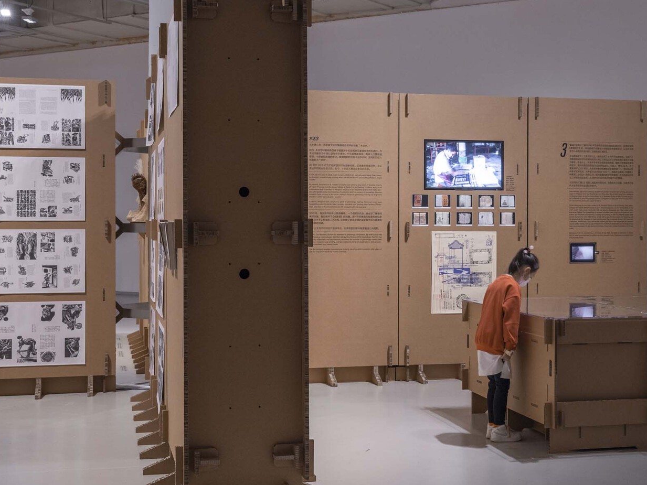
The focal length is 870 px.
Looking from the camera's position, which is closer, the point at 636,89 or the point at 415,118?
the point at 415,118

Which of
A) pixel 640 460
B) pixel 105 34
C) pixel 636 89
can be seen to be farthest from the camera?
pixel 105 34

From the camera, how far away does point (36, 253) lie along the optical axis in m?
7.89

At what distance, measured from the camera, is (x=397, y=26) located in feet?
44.9

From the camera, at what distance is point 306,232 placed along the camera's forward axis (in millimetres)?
4619

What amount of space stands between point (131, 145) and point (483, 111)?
3354 millimetres

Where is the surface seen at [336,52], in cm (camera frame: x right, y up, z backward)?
(21, 315, -1430)

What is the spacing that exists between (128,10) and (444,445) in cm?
1123

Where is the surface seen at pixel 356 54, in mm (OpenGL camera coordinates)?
(542, 3084, -14095)

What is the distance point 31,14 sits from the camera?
14974 millimetres

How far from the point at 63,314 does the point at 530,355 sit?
4.28 meters

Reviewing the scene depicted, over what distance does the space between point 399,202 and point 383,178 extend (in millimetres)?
284

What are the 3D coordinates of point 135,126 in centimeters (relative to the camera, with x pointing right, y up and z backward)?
(-367, 227, -1717)

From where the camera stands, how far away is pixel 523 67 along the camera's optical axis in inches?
500

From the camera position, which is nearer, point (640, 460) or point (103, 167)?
point (640, 460)

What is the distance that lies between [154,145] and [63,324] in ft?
7.51

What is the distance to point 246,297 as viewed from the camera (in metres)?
4.62

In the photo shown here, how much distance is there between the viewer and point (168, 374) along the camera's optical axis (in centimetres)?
533

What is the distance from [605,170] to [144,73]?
34.0 feet

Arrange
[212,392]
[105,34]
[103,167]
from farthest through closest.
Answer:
[105,34]
[103,167]
[212,392]

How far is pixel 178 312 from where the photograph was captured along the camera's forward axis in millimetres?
4798

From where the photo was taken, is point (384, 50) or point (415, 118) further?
point (384, 50)

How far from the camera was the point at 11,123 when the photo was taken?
7.86m
